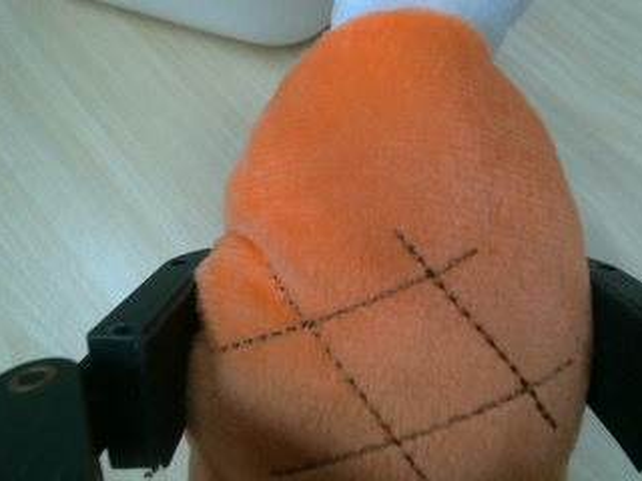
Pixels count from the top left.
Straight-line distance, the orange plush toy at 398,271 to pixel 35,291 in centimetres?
approximately 17.2 cm
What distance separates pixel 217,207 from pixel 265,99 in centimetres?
approximately 5.1 cm
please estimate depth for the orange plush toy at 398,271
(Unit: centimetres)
approximately 5.8 cm
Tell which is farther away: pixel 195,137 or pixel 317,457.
pixel 195,137
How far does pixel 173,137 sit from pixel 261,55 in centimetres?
approximately 5.3 cm
